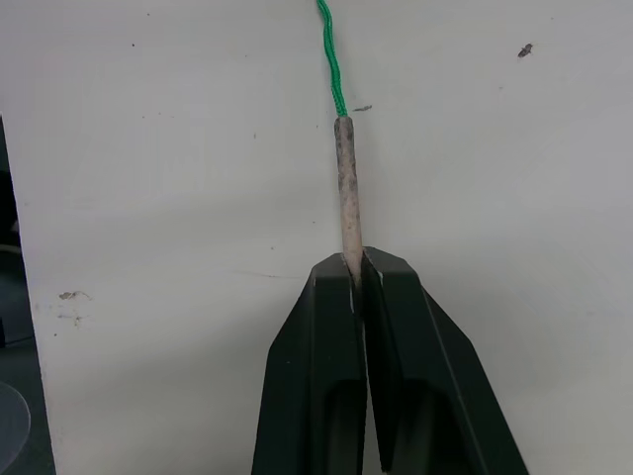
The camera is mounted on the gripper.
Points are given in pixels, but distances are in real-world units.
| Euclidean distance the spot at pixel (367,259) to the spot at pixel (590,313) | 2.5 inches |
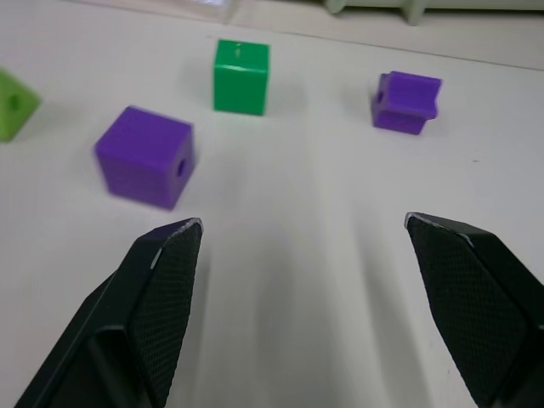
| Euclidean distance the spot at pixel (264,209) to the spot at pixel (400,364) | 3.3 inches |
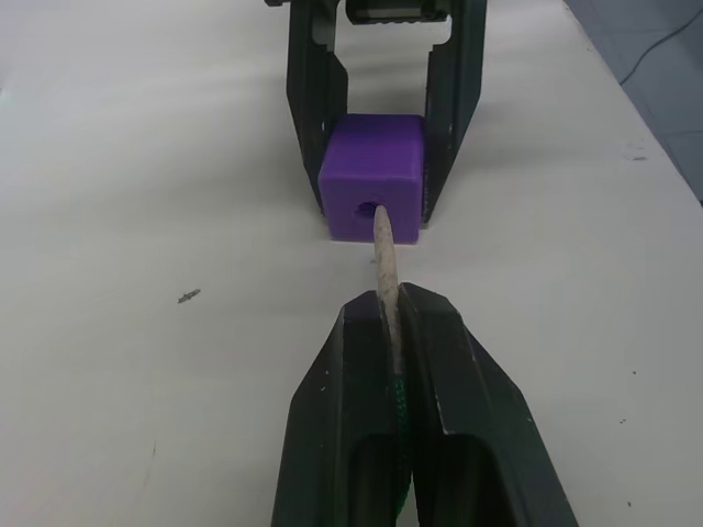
| Euclidean distance the spot at pixel (296,232) to the spot at pixel (365,209) | 1.1 inches |
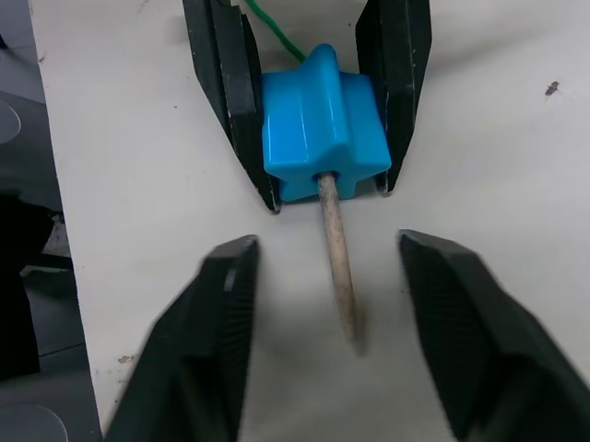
| Euclidean distance the spot at pixel (492,35) to the spot at pixel (266,223) | 4.1 inches |
